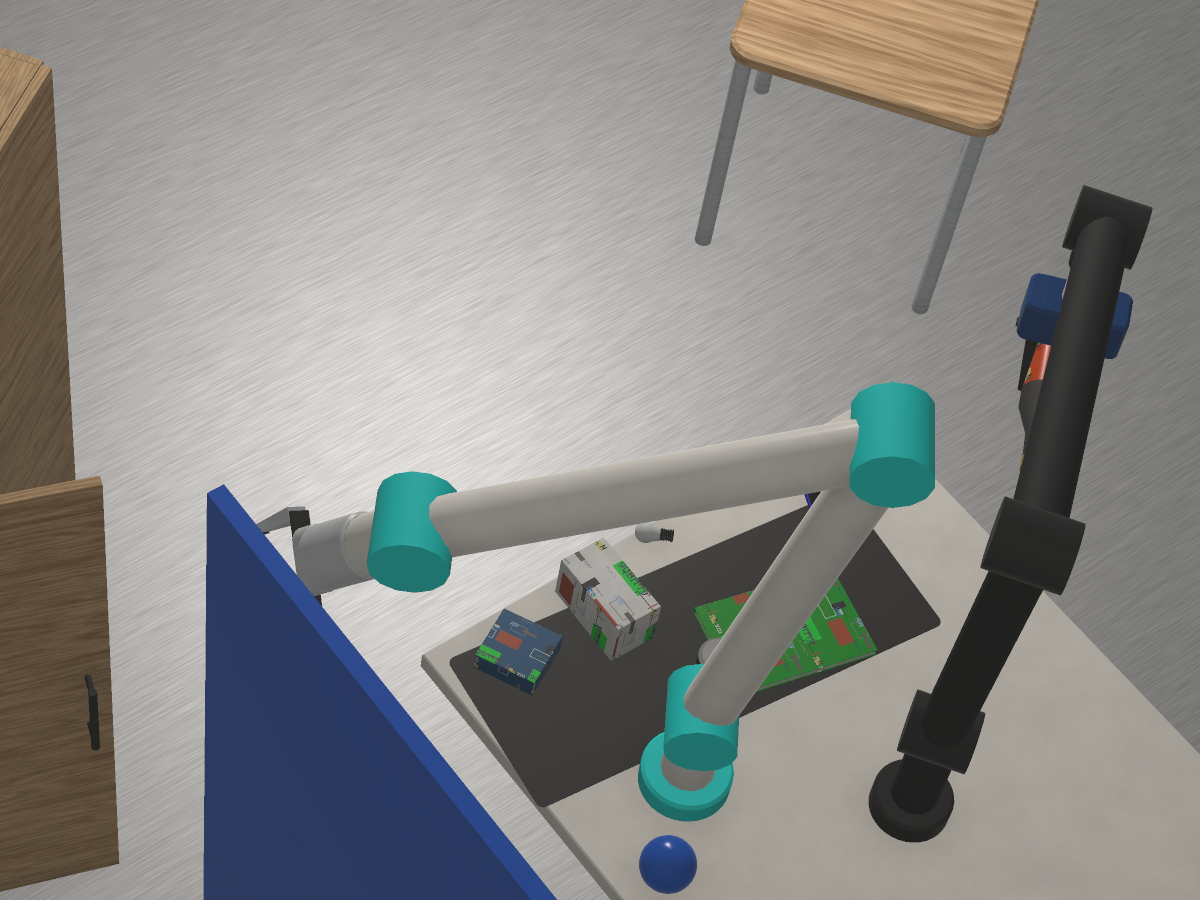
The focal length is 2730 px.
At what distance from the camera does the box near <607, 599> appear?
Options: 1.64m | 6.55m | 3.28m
3.28m
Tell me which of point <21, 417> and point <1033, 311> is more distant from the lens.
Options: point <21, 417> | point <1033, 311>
point <21, 417>
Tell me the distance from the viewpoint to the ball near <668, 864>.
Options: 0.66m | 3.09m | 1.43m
3.09m
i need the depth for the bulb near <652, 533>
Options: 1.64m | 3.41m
3.41m
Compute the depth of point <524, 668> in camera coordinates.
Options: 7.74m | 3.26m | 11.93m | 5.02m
3.26m
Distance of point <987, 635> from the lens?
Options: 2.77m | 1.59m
2.77m
